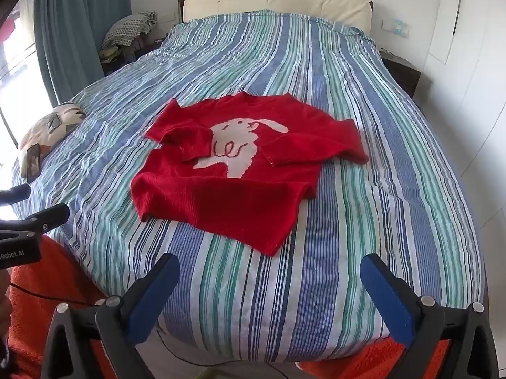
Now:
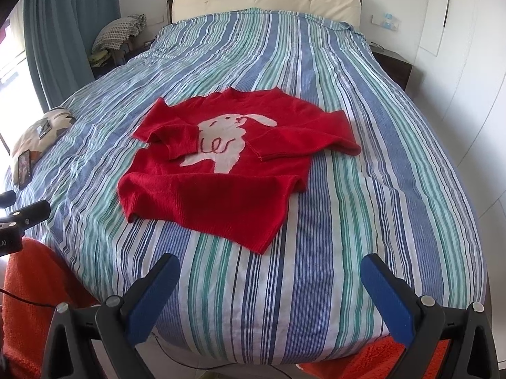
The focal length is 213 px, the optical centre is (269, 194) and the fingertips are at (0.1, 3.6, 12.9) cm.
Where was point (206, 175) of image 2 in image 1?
[219, 178]
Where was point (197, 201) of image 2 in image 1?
[210, 204]
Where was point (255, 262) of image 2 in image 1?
[265, 263]
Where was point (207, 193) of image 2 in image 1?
[220, 196]
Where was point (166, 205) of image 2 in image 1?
[180, 206]
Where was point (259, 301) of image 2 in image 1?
[268, 300]
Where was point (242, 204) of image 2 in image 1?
[254, 208]
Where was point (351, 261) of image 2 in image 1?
[355, 266]
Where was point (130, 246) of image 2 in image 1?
[143, 244]
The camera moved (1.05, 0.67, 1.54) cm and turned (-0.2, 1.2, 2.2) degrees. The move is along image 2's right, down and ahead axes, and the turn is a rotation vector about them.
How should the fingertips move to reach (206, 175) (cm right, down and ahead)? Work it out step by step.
In image 1: (219, 178)
Lens distortion: small
Corrected for the turn = (219, 178) rotated by (0.2, -1.2, -2.2) degrees = (214, 179)
Shift in x = 214 - 206 = 8 px, too small to triangulate
Depth ~ 31.1 cm
Right of the camera ~ -9.5 cm
Down from the camera ~ -2.9 cm
Offset = (right, down, depth) - fingertips = (-9.5, -2.9, 31.1) - (0.1, 3.6, 12.9) = (-9.6, -6.5, 18.2) cm
If I closed now, would that point be between the fingertips? no
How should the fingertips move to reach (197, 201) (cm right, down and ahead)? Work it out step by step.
In image 1: (210, 204)
Lens distortion: small
Corrected for the turn = (210, 204) rotated by (0.2, -1.2, -2.2) degrees = (206, 206)
Shift in x = 206 - 197 = 9 px, too small to triangulate
Depth ~ 30.0 cm
Right of the camera ~ -10.6 cm
Down from the camera ~ 1.1 cm
Offset = (right, down, depth) - fingertips = (-10.6, 1.1, 30.0) - (0.1, 3.6, 12.9) = (-10.7, -2.5, 17.1) cm
If I closed now, would that point be between the fingertips? no
